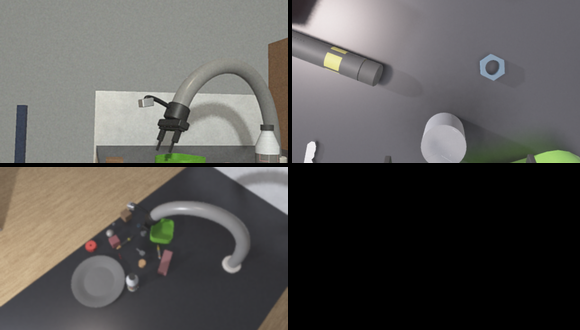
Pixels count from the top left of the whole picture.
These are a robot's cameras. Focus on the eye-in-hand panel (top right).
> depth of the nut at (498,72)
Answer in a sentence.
I'd estimate 184 mm.
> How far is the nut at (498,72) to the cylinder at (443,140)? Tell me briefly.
Looks like 61 mm.
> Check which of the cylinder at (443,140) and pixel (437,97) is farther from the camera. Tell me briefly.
Looks like pixel (437,97).
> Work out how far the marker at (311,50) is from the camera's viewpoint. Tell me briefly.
Estimated at 179 mm.
